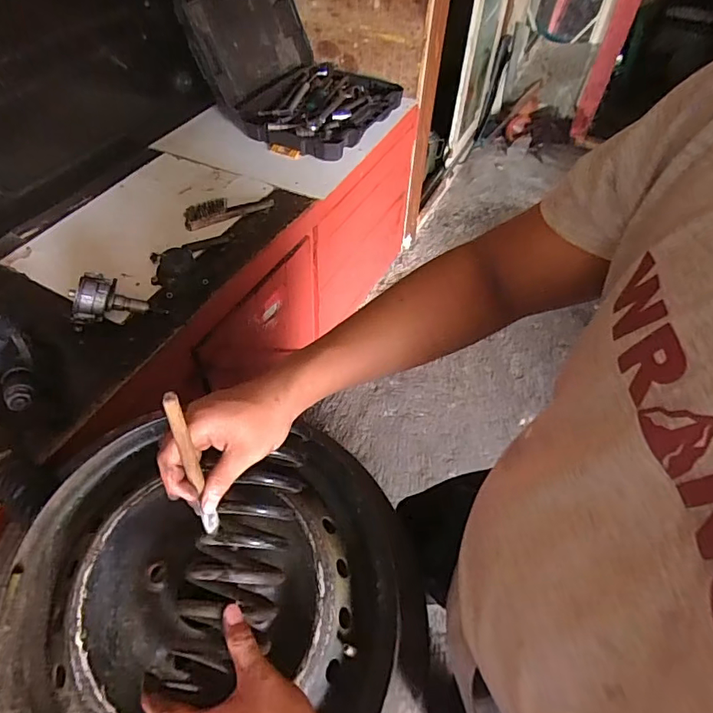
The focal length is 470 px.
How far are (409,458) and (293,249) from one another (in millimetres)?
727

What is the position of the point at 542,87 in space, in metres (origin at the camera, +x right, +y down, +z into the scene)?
(0.905, -1.339, 2.295)

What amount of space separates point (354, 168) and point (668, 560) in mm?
1146

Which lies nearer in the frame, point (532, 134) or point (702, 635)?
point (702, 635)

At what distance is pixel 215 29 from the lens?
46.51 inches

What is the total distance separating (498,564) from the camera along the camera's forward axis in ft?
1.14

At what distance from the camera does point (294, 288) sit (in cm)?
119.2

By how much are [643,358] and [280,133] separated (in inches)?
45.40

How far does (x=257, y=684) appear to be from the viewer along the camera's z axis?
1.228 feet

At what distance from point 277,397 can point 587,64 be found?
252.8 centimetres

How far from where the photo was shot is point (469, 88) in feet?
6.77

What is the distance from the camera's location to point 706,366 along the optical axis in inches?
8.44

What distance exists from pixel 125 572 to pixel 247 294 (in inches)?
24.50

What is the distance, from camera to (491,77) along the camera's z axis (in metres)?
2.23

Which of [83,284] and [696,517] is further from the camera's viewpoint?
[83,284]

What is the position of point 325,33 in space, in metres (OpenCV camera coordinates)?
(-0.099, -1.013, 1.369)

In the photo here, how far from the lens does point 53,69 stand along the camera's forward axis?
1.00m

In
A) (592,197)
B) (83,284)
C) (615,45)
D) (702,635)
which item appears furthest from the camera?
(615,45)

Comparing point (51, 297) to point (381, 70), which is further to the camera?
point (381, 70)

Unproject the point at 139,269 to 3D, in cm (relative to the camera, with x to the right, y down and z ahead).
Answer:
(-47.9, -19.4, 97.9)

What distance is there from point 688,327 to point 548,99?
259.2 cm

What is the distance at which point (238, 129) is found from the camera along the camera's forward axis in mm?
1262

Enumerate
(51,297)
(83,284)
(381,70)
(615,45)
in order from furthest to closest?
(615,45) > (381,70) > (51,297) > (83,284)
